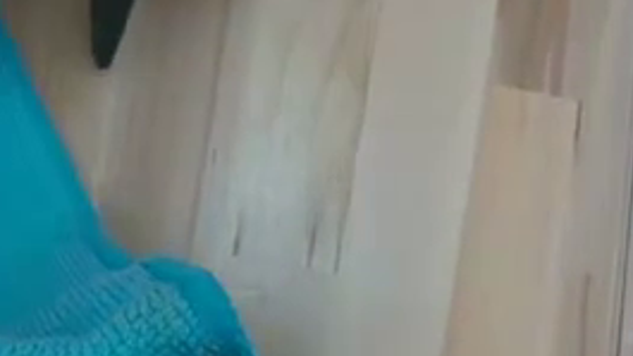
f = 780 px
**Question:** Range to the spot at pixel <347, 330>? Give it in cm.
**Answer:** 27.9cm

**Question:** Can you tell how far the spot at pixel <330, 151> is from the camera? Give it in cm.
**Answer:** 28.3cm

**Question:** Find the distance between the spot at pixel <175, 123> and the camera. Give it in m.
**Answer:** 0.266m

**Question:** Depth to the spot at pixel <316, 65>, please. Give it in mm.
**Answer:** 284mm

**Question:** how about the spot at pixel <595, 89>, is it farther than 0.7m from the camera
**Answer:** nope

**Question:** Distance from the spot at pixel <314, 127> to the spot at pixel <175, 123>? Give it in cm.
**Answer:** 4.9cm

